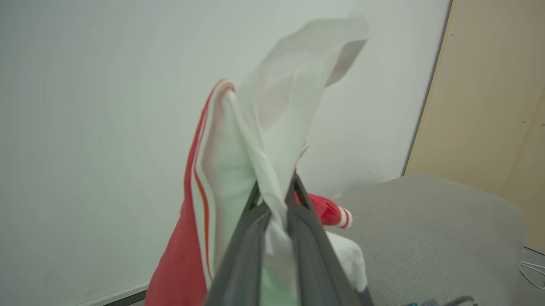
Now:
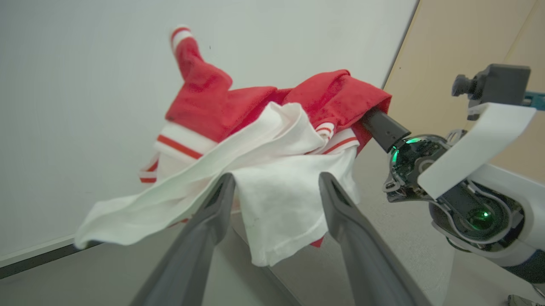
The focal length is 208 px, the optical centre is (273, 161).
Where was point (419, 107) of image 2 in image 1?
[465, 147]
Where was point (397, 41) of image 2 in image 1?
[429, 85]
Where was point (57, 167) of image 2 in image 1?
[145, 228]
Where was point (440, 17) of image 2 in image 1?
[469, 60]
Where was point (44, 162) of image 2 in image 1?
[137, 224]
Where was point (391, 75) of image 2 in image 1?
[428, 117]
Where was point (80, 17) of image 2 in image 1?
[169, 121]
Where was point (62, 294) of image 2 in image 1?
out of view
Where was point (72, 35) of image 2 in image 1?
[164, 134]
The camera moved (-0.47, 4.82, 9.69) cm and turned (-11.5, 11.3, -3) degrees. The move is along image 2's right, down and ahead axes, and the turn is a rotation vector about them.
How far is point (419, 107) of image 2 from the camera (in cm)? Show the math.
Same point in image 1: (465, 147)
Lens distortion: too large to triangulate
Estimated depth ~ 130.3 cm
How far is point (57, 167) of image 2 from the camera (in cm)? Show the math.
Same point in image 1: (145, 228)
Lens distortion: too large to triangulate
Estimated depth ~ 47.4 cm
